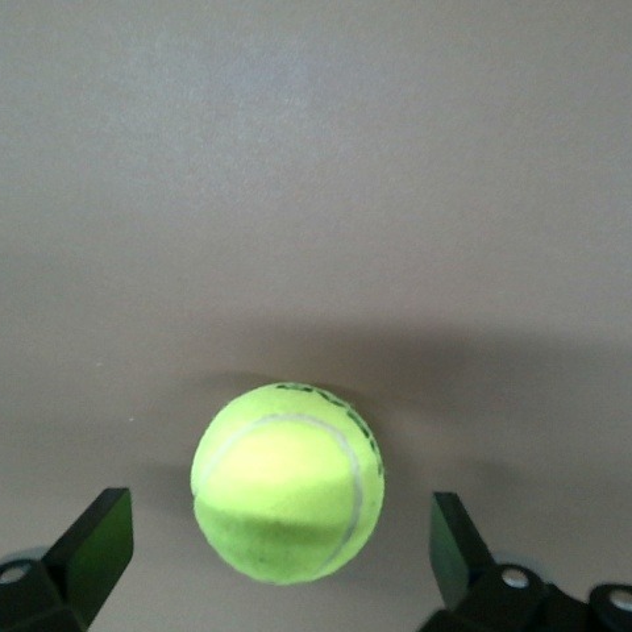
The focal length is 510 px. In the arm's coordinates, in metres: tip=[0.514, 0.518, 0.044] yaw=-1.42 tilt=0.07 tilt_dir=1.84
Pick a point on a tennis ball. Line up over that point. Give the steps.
Tennis ball: pixel (287, 479)
Spot straight below the gripper: (285, 503)
Offset right in the image ~ 0.001 m
Offset up in the image ~ 0.009 m
Image right, in the arm's axes = (cos(yaw), sin(yaw)) = (cos(-1.42), sin(-1.42)) = (0.150, -0.989)
Image up, in the arm's axes = (-sin(yaw), cos(yaw)) = (0.989, 0.150)
Move = offset right * image right + offset up * image up = 0.001 * (0.150, -0.989) + 0.009 * (0.989, 0.150) = (0.009, 0.000) m
Target = tip + move = (0.514, 0.518) + (0.009, 0.000) = (0.523, 0.518) m
Length of the move = sqrt(0.009**2 + 0.000**2) = 0.009 m
Lined up before the move (within 0.02 m)? 0.009 < 0.02, so yes
